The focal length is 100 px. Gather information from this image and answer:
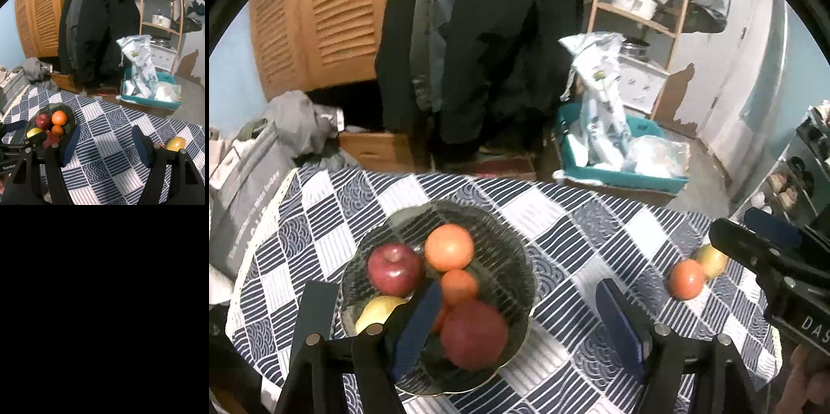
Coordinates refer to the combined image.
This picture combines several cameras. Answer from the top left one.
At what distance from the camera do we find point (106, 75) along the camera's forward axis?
0.679 meters

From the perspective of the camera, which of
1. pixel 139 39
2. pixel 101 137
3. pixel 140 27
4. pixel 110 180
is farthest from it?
pixel 140 27

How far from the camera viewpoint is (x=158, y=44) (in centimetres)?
55.7

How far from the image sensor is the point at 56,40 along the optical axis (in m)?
0.581

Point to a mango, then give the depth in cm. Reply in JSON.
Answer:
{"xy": [175, 144], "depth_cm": 22.9}

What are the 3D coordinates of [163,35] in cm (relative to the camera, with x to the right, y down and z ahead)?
(55.3, -60.9, 59.3)

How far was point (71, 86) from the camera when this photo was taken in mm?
910

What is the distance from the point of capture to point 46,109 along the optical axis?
0.392 metres

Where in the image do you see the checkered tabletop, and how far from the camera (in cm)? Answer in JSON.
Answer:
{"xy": [109, 142], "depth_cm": 30.9}

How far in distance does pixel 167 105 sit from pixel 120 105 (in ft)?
0.917

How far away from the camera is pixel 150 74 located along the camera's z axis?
20.52 inches

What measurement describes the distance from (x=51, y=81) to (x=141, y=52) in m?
0.904

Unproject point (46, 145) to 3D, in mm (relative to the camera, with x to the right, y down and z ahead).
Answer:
(-173, 132, 241)

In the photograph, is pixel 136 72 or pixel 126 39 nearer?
pixel 126 39

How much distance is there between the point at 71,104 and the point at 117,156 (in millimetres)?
288

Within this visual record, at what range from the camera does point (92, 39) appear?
419mm

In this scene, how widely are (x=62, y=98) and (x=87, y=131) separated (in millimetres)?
218

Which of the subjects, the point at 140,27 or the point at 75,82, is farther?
the point at 75,82

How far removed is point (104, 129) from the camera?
332mm
